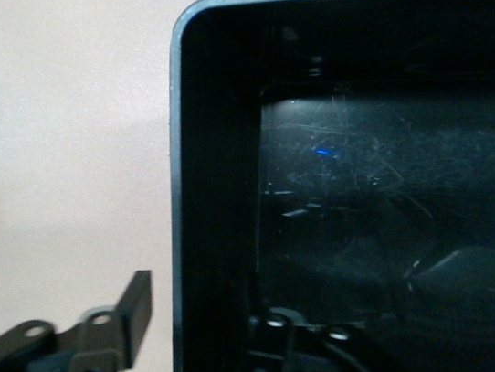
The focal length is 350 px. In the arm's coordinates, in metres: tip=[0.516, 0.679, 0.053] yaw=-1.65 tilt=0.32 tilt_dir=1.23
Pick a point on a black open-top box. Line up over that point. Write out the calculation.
Black open-top box: pixel (342, 112)
Going straight down, the gripper lands at: (233, 257)
Error right in the picture ≈ 0.063 m
Error up in the picture ≈ 0.086 m
Picture right, in the arm's axes = (cos(yaw), sin(yaw)) = (cos(-1.65), sin(-1.65)) = (-0.079, -0.997)
Picture up, in the arm's axes = (-sin(yaw), cos(yaw)) = (0.997, -0.079)
Move = error right * picture right + error up * picture up = 0.063 * (-0.079, -0.997) + 0.086 * (0.997, -0.079) = (0.081, -0.070) m
Goal = tip + move = (0.516, 0.679) + (0.081, -0.070) = (0.597, 0.609) m
Length of the move = sqrt(0.081^2 + (-0.070)^2) = 0.107 m
Lined up before moving (within 0.02 m)? 0.107 >= 0.02, so no
